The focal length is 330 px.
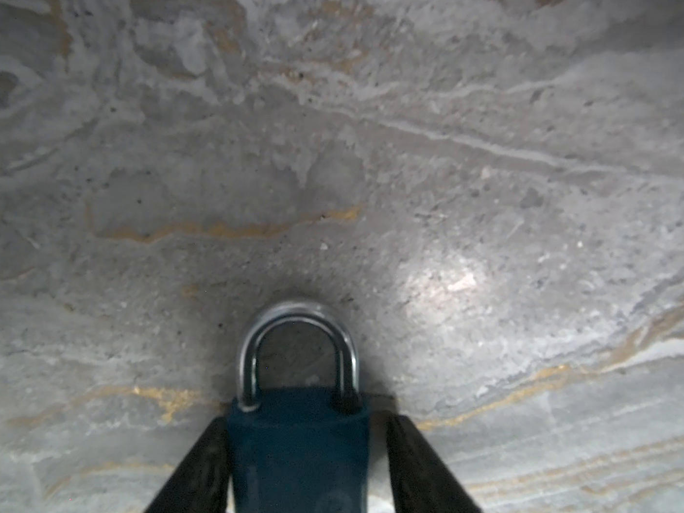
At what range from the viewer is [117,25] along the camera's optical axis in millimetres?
69

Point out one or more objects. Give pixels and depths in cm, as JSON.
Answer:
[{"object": "blue lock", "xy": [301, 463], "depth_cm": 8.3}, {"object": "desk", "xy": [309, 154], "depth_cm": 8.0}]

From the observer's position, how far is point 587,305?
0.321 feet

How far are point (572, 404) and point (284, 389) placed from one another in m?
0.086

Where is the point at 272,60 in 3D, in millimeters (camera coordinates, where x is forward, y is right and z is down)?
(74, -16, -43)

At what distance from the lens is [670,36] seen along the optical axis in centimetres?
8.4

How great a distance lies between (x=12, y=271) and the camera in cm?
7.8

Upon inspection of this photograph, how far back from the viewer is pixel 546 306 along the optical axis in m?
0.096

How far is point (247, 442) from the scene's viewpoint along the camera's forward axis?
82 mm

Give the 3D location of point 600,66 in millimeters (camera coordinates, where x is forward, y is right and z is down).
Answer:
(83, 61, -42)

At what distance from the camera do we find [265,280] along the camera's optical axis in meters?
0.086

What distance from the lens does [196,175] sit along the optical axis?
78 mm

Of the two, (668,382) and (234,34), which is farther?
(668,382)

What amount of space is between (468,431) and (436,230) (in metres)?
0.059

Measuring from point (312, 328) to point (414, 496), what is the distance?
1.77 inches

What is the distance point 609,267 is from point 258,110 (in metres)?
0.101

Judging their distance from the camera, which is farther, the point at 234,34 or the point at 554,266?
the point at 554,266

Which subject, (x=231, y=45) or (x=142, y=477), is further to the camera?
(x=142, y=477)
